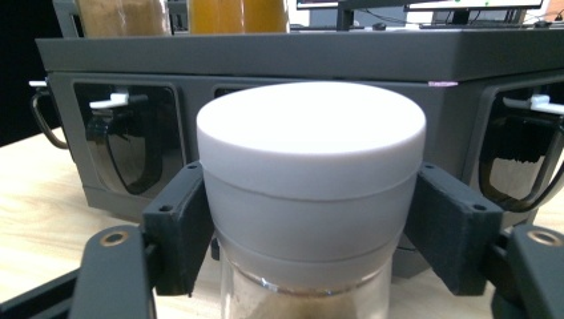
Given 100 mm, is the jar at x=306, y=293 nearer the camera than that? Yes.
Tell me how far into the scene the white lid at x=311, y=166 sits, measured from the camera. 57 mm.
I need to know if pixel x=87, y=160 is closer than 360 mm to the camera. Yes.
